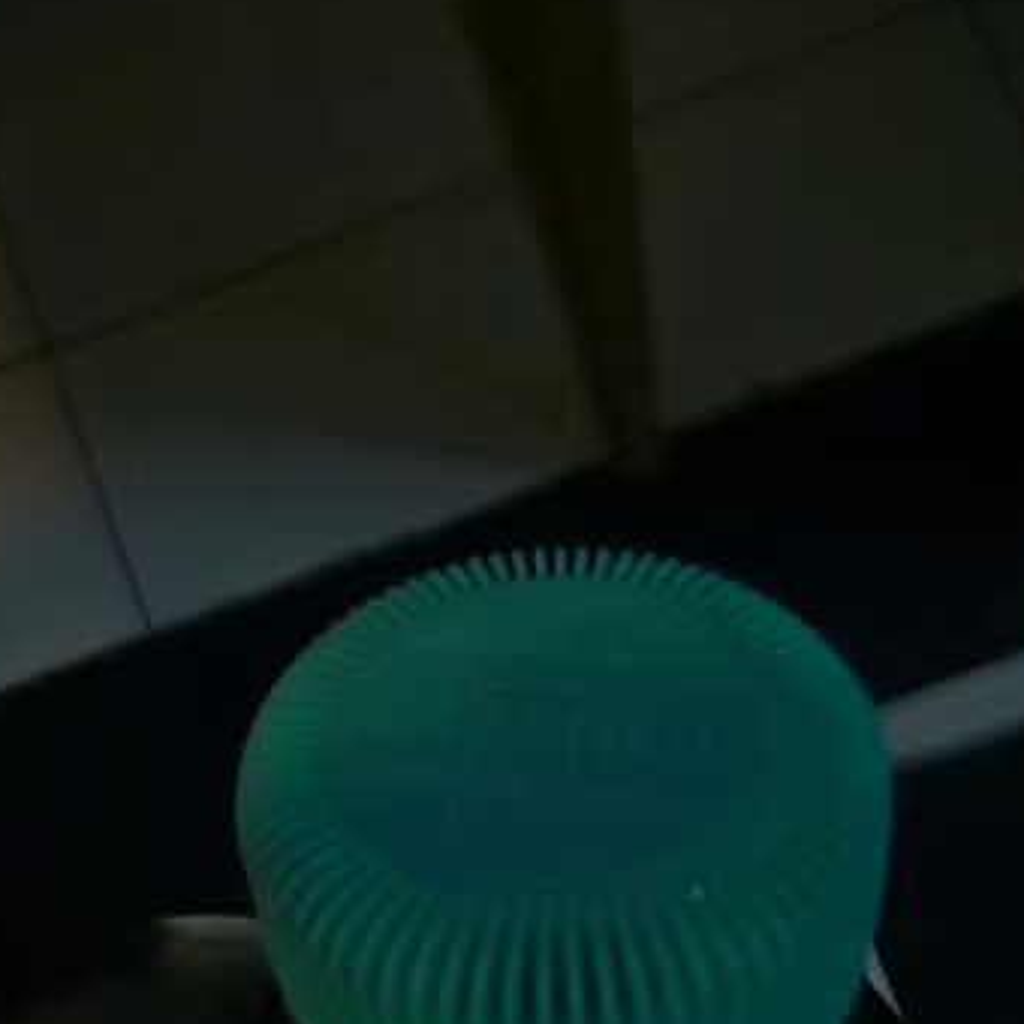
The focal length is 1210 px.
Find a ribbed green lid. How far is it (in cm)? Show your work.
Pixel: (564, 799)
Endpoints: (251, 870), (883, 870)
Apparent size = 883 − 251 = 632 px
Actual size ≈ 3.7 cm
Distance from the camera = focal length × actual size / apparent size = 1210 × 3.7 / 632 = 7.1 cm
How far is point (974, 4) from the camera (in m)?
0.638
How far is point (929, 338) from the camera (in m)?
0.619
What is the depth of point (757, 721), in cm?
7.1
